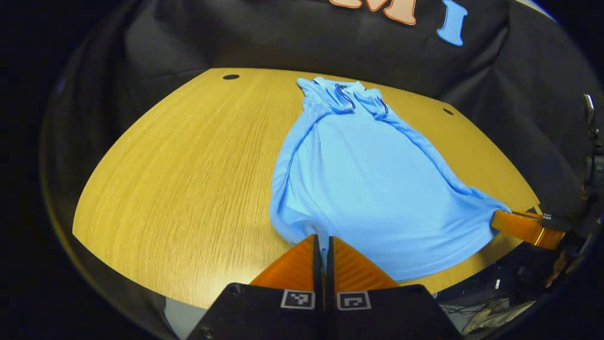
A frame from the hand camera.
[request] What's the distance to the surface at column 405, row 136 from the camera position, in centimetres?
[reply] 35.1cm, roughly.
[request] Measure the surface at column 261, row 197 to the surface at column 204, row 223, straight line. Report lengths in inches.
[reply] My estimate is 3.0in.
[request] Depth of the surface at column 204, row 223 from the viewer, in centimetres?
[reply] 18.3cm.
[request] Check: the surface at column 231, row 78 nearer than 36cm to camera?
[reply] no
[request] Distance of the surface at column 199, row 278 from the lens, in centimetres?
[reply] The camera is 13.6cm from the surface at column 199, row 278.
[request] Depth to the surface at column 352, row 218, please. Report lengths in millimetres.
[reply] Estimated at 207mm.
